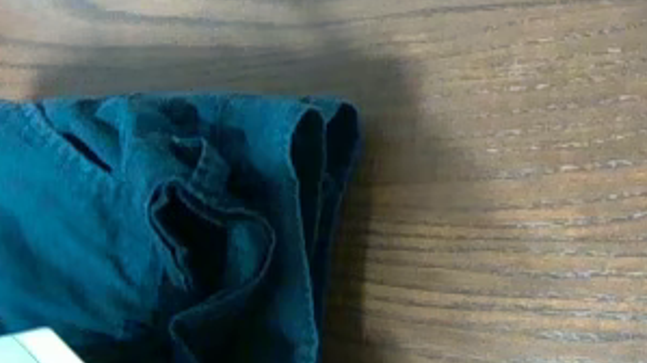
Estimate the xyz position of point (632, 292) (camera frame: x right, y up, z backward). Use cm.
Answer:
(10.0, -3.6, -21.3)

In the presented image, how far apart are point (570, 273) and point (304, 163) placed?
102 mm

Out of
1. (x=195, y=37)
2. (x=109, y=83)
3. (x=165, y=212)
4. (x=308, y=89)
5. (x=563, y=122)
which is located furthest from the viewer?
(x=109, y=83)

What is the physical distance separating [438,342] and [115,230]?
0.13m

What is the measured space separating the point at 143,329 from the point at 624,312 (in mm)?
172

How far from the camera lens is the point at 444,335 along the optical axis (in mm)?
251

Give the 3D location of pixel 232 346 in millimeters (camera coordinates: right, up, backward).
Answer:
(-33, -62, -267)

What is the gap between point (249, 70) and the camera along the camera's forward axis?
0.34 meters

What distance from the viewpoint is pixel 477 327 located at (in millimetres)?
244

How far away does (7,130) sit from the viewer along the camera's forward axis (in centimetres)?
31.1

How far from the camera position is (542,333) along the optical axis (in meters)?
0.23

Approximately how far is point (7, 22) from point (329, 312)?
0.974 feet

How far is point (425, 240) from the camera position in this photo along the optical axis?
264 mm

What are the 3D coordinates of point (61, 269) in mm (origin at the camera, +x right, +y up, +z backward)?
(-100, -35, -291)

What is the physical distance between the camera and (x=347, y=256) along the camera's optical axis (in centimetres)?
28.5

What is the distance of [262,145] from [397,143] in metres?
0.06

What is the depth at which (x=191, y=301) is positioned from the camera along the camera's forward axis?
0.26 metres

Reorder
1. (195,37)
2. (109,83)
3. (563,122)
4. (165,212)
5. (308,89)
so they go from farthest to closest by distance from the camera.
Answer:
1. (109,83)
2. (195,37)
3. (308,89)
4. (165,212)
5. (563,122)

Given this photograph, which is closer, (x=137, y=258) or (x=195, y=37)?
(x=137, y=258)

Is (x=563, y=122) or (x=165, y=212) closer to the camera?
(x=563, y=122)

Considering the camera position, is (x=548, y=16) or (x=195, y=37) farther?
(x=195, y=37)

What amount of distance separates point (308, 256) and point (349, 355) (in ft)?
0.15

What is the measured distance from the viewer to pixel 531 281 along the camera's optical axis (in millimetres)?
235
